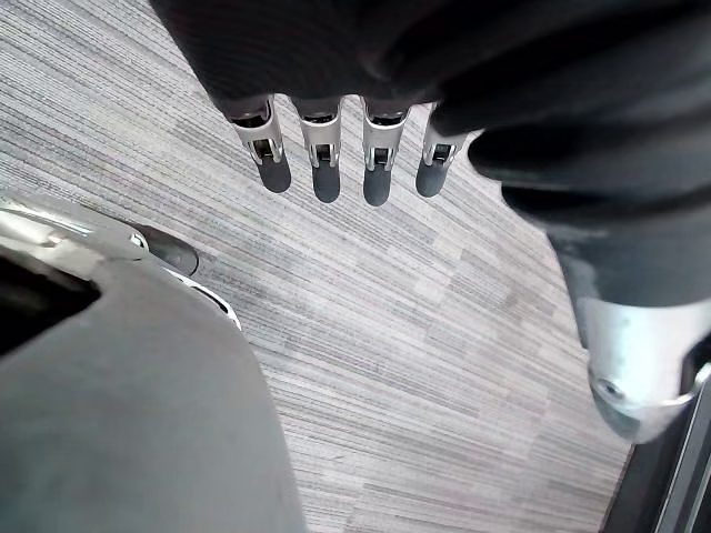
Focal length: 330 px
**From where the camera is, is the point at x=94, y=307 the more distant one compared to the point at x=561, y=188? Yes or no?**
Yes

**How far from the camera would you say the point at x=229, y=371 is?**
12.8 centimetres

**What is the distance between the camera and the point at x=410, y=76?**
6.7 centimetres

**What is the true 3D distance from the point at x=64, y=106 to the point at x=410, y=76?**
57.7 centimetres

